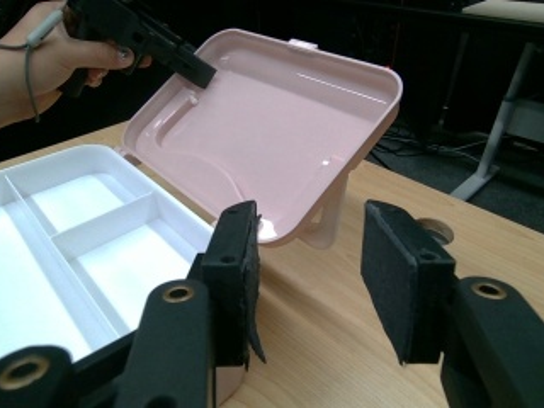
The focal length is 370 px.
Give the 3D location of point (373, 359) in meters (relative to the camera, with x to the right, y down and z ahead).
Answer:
(0.084, 0.130, 0.305)

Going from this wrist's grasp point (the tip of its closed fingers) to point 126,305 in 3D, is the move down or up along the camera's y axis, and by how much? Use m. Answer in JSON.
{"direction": "down", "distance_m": 0.055}

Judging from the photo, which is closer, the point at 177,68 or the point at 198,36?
the point at 177,68

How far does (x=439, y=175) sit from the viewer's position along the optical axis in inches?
68.00

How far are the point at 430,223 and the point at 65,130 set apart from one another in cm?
109.5

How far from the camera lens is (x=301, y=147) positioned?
0.962ft

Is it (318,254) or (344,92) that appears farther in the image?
(318,254)

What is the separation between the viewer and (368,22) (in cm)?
183.3

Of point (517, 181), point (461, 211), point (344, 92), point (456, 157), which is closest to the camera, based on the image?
point (344, 92)

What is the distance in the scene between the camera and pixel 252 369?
0.300m

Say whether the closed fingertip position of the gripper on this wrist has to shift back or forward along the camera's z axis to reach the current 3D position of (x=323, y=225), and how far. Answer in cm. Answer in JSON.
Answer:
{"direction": "forward", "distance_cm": 17.2}

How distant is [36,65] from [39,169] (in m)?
0.085

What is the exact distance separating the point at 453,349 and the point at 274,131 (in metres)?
0.261

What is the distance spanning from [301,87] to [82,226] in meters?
0.205

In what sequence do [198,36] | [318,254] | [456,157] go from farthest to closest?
[456,157] > [198,36] > [318,254]

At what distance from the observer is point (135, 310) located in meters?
0.221

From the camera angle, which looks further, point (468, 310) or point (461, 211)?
point (461, 211)

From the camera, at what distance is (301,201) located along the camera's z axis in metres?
0.263

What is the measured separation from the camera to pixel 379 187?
0.504 metres

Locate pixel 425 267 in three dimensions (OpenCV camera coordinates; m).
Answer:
(0.029, 0.012, 0.069)

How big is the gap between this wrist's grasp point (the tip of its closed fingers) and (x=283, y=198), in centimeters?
16.5

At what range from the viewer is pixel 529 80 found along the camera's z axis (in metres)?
1.574

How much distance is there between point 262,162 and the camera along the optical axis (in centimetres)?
30.2

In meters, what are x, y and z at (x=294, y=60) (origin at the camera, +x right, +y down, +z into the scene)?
(0.020, -0.126, 0.323)

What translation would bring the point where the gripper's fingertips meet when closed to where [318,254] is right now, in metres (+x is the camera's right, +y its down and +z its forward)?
(0.040, 0.048, 0.292)

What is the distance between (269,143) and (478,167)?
1636 mm

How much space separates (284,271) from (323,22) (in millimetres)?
1569
